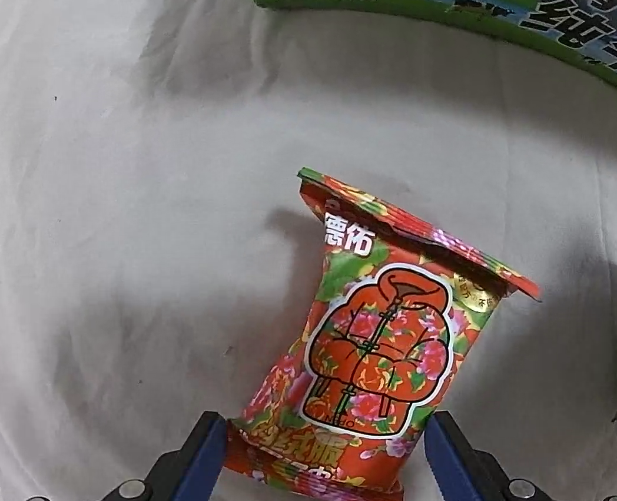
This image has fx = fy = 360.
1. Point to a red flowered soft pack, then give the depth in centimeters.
(x=375, y=345), 9.7 cm
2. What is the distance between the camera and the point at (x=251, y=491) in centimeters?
12.4 cm.
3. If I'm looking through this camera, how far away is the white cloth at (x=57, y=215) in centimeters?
12.8 cm.
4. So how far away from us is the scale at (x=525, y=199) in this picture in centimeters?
No scale in view, so I can't say.
